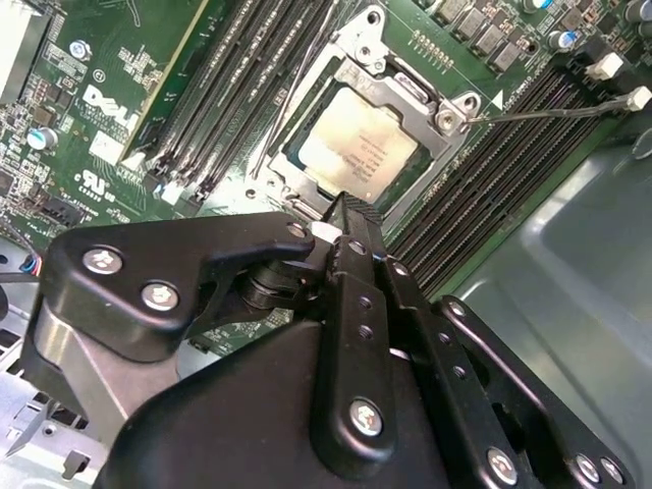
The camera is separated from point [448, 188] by 8 inches.
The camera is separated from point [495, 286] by 8 inches.
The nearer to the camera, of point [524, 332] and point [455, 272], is point [524, 332].
